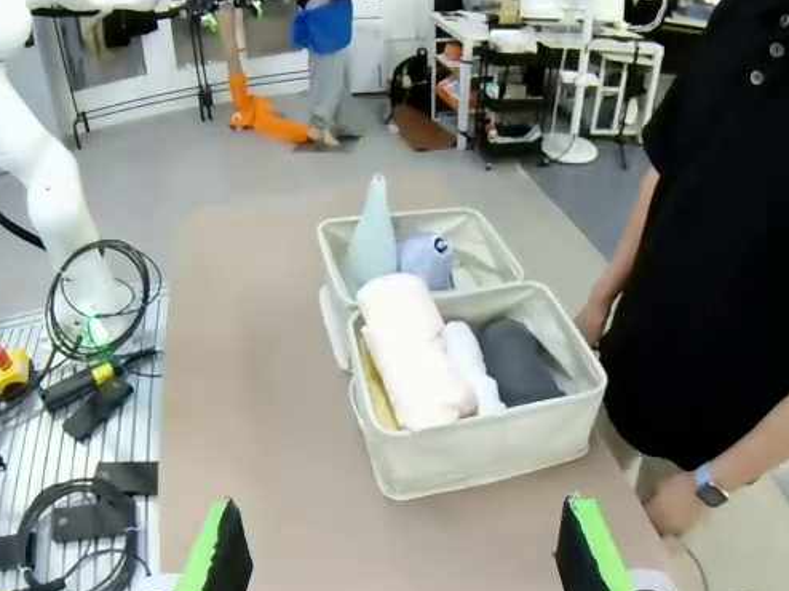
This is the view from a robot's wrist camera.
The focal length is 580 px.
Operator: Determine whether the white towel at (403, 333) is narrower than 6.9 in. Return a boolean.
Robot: True
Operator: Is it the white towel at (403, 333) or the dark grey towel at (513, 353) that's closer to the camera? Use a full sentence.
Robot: Between the white towel at (403, 333) and the dark grey towel at (513, 353), the one more in the foreground is the white towel.
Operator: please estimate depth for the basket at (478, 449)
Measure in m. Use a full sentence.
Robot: The basket at (478, 449) lies at roughly 0.651 m from the camera.
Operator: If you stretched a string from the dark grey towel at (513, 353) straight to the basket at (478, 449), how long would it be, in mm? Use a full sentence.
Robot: The dark grey towel at (513, 353) and the basket at (478, 449) are 174 mm apart.
